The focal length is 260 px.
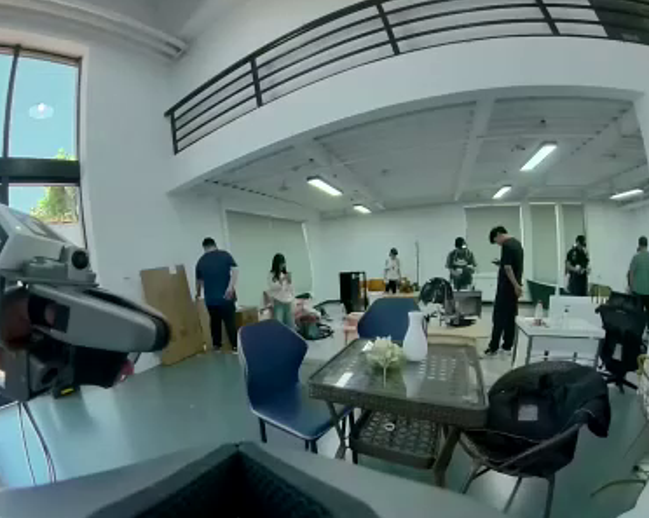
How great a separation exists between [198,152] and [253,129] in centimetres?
89.5

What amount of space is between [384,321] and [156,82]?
4.62m

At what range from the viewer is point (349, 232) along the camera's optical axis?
7.32m

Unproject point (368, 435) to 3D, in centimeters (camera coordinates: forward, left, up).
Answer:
(104.7, -24.1, -76.6)

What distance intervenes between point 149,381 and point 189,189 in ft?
9.55

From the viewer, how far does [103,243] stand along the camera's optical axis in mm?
2470

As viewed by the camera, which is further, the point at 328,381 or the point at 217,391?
the point at 217,391

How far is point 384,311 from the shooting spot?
1768 millimetres

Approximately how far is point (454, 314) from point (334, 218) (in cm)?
531.4

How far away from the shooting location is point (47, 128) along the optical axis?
6.899ft

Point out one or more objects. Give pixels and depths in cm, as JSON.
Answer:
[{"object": "table", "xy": [403, 377], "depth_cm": 96.0}]

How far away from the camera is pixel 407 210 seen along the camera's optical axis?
276.62 inches

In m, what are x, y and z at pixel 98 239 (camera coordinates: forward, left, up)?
(2.420, 2.600, 0.362)

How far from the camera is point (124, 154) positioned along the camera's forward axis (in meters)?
2.84

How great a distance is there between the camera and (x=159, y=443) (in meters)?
1.33

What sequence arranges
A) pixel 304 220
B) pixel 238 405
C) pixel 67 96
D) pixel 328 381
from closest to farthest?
pixel 328 381
pixel 238 405
pixel 67 96
pixel 304 220

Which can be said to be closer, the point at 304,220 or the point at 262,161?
the point at 262,161

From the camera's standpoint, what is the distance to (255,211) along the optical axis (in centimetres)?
516.1
